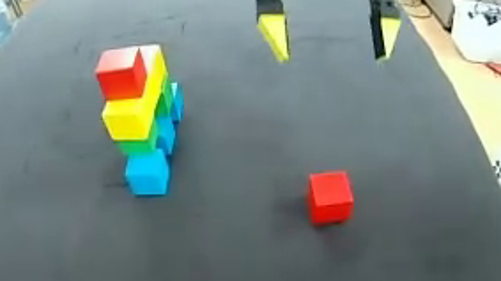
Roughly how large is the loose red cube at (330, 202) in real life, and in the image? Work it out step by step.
Physical size: about 4.1 cm
Edge pixels: (330, 172), (330, 223)
Size in the image = 223 - 172 = 51 px
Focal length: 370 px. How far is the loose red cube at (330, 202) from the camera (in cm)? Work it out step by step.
Distance = focal length * physical size / size in the image = 370 * 4.1 / 51 = 29.7 cm
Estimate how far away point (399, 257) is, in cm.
26.8
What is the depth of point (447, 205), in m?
0.29
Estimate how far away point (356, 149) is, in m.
0.34
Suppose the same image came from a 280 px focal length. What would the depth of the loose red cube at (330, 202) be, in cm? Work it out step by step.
Distance = focal length * physical size / size in the image = 280 * 4.1 / 51 = 22.5 cm
